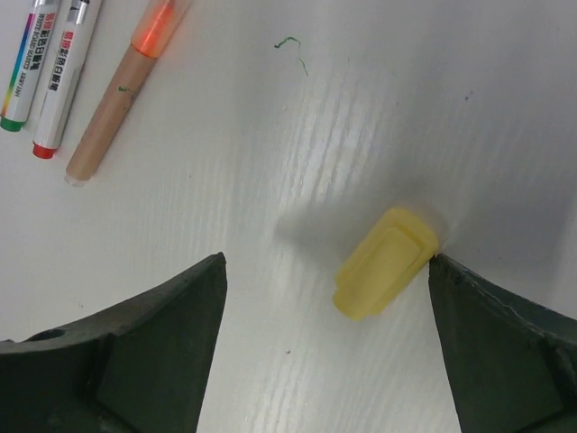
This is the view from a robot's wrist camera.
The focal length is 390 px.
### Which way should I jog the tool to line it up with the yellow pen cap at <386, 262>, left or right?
Going by the photo, right.

